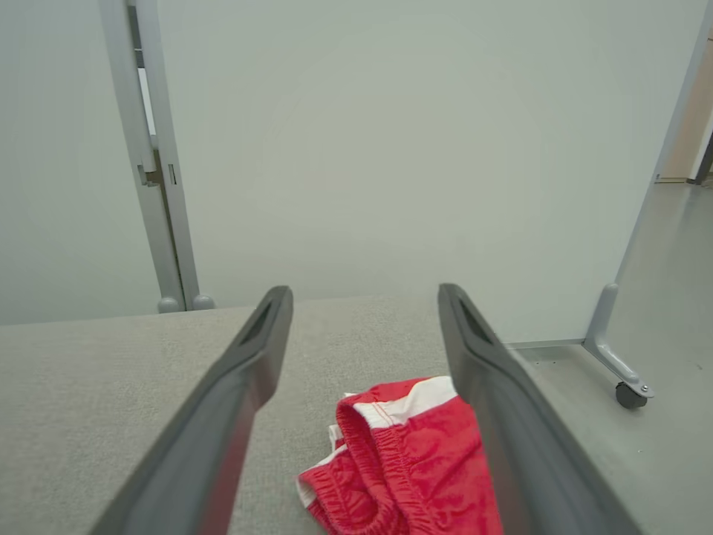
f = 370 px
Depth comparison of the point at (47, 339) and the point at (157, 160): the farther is the point at (157, 160).
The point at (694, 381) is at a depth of 103.2 cm.
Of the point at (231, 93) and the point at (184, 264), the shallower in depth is the point at (231, 93).
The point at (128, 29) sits 54.8 cm from the camera.
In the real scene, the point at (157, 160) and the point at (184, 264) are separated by 20.4 cm, point to point.
